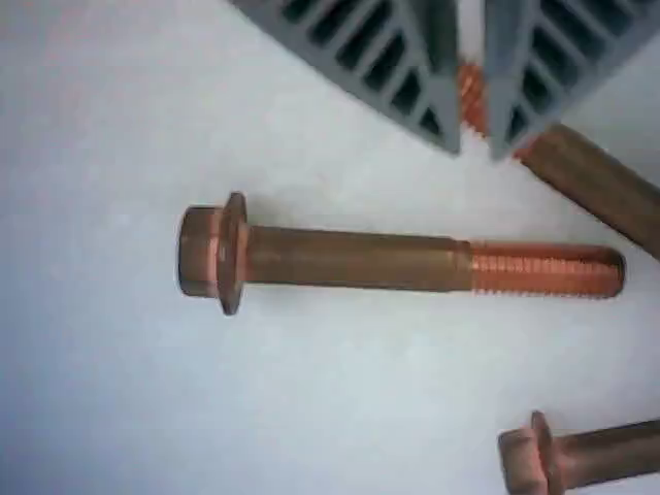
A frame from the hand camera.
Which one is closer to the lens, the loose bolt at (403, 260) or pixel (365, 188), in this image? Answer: The loose bolt at (403, 260)
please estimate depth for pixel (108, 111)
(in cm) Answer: 21.3 cm
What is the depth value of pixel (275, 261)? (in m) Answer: 0.168 m
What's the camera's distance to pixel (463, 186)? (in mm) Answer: 210 mm
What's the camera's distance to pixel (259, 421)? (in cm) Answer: 17.6 cm
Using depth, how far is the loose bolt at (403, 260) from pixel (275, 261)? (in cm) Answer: 4.7 cm
